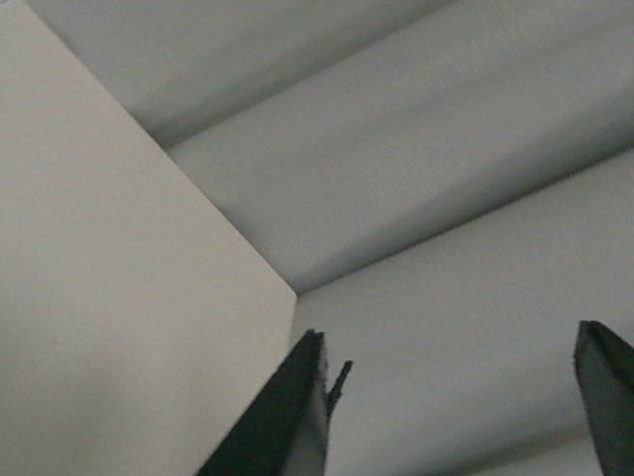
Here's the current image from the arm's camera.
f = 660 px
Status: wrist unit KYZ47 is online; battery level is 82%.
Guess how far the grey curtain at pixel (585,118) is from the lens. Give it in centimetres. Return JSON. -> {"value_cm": 26.6}
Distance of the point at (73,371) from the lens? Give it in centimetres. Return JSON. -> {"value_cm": 20.6}
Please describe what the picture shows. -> The picture shows a plain, pale flat surface beside grey material with soft, diagonal folds, with dark gripper fingers at the bottom.
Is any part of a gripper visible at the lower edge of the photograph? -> Yes, dark gripper fingers are visible at the lower edge.
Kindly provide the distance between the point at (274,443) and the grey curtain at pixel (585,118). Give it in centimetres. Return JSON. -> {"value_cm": 23.4}
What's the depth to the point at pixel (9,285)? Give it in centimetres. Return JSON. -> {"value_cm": 20.0}
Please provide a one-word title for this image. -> Folds
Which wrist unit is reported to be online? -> The wrist unit reported to be online is KYZ47.
